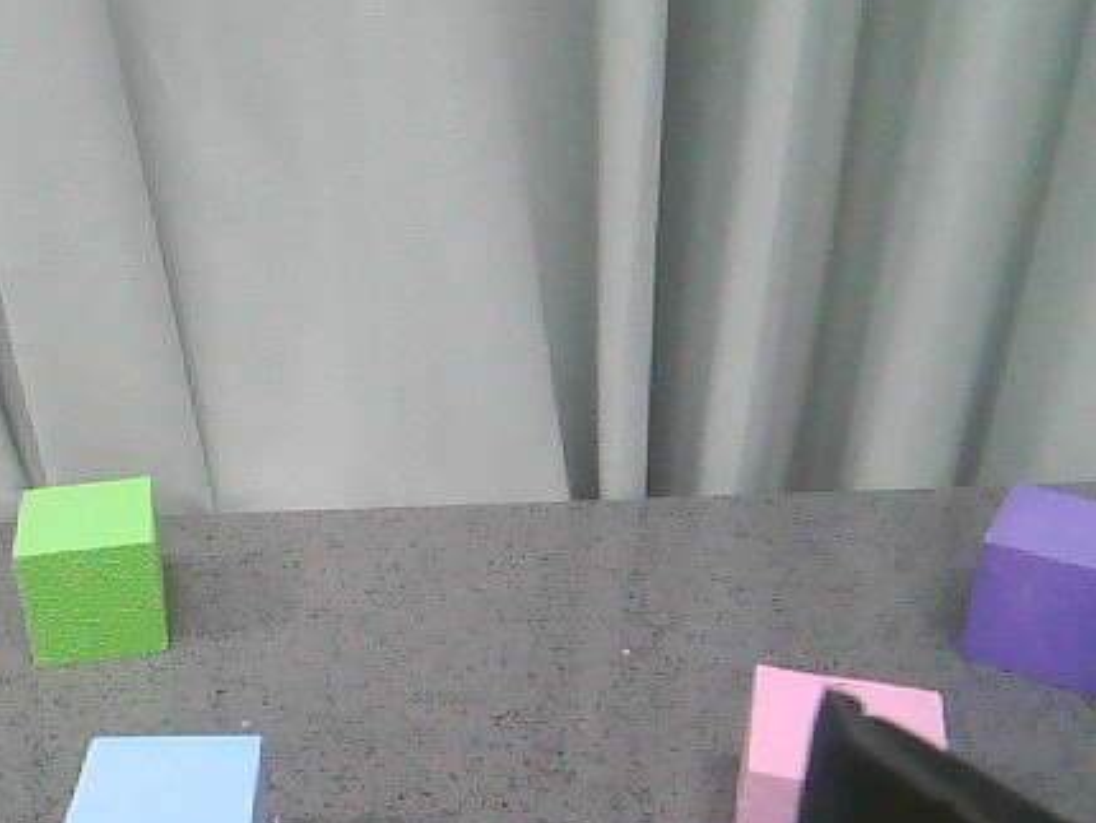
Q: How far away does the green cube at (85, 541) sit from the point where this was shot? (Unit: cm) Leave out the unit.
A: 54.9
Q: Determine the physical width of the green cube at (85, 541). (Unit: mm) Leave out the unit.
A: 61
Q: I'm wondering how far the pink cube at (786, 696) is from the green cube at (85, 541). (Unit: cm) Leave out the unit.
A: 29.6
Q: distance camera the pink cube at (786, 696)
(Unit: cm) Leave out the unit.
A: 44.1
